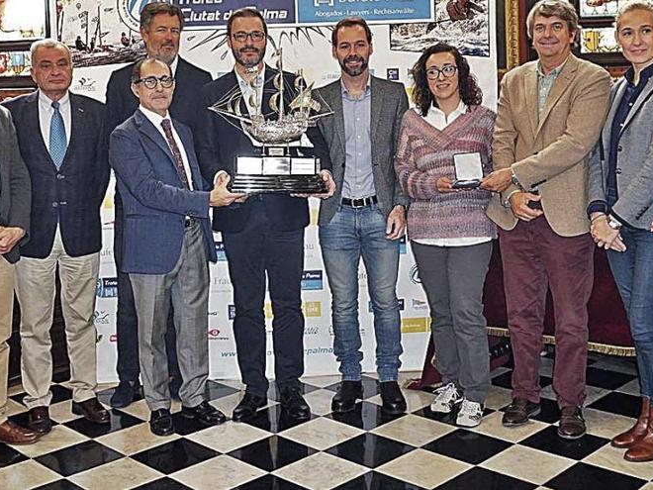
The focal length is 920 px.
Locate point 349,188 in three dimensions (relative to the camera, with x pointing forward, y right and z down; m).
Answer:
(4.03, 0.10, -0.25)

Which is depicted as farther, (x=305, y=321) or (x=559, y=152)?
(x=305, y=321)

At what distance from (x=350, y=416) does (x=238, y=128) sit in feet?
4.46

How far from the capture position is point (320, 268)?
4.70 metres

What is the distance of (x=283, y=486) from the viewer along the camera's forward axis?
3.32m

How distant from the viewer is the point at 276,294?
4022 millimetres

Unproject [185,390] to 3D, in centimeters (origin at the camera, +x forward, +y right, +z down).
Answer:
(401, -62, 64)

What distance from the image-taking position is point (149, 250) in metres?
3.72

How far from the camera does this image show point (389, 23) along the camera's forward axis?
4.55m

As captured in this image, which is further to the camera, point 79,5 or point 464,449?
point 79,5

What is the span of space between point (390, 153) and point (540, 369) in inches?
61.9

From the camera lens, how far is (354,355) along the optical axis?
4208 mm

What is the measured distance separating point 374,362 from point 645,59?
209 cm

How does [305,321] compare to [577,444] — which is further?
[305,321]

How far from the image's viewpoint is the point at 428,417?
405 centimetres

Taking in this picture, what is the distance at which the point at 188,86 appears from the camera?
4197 millimetres

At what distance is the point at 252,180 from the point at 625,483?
179 centimetres

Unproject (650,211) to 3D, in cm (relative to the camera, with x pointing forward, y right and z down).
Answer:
(338, 118, -12)

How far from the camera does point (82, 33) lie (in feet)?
14.6

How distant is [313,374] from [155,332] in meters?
1.11

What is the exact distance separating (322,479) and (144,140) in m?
1.52
